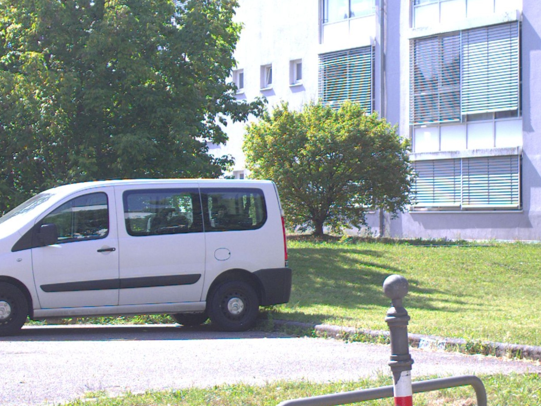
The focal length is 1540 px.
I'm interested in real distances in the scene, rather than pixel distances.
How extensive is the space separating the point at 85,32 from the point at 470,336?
12.7 meters

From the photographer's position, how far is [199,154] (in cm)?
2708

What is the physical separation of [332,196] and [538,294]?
9384mm

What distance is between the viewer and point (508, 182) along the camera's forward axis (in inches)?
1426

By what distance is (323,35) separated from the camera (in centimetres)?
4353

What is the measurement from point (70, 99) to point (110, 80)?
837mm

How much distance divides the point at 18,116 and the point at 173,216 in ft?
28.9

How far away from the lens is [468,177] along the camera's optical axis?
3757 centimetres

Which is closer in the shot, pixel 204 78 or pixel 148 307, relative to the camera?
pixel 148 307

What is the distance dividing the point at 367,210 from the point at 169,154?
31.2 ft

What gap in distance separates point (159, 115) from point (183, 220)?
8097 mm

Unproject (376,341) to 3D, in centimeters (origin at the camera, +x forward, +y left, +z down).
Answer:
(1706, -118, 152)

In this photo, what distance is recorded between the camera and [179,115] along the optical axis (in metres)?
26.5

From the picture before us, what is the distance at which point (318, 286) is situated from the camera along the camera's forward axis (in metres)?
24.4

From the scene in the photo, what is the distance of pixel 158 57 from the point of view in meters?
29.1

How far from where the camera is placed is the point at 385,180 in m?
34.4

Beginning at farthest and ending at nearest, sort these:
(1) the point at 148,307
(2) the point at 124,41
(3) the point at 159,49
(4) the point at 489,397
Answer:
(3) the point at 159,49
(2) the point at 124,41
(1) the point at 148,307
(4) the point at 489,397

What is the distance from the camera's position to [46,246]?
60.4 feet

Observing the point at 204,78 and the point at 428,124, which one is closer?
the point at 204,78

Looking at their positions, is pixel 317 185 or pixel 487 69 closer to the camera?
pixel 317 185

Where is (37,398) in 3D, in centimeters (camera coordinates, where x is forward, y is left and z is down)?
(1135, 172, 143)

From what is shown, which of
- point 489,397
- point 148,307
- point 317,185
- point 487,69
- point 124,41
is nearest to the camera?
point 489,397

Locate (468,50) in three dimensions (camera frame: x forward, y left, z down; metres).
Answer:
(41.63, -5.36, -4.10)
